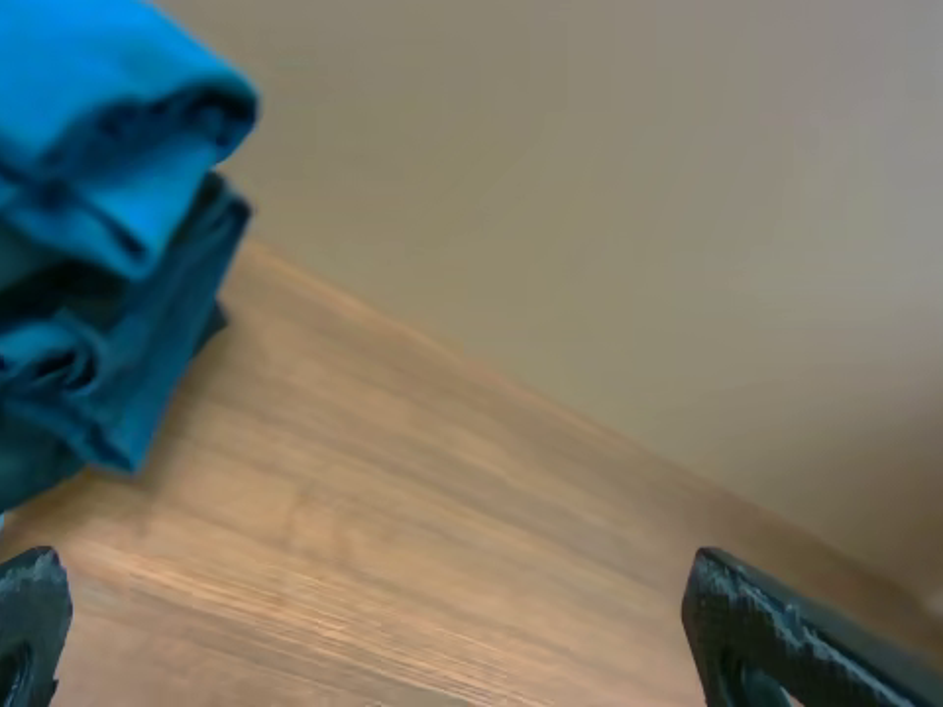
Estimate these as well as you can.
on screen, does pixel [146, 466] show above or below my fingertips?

above

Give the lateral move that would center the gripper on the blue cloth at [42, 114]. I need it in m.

0.131 left

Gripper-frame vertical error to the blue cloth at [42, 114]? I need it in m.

0.048 up

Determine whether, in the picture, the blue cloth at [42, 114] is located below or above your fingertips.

above

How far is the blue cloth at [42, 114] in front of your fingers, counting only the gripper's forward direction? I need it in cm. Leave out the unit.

18.9

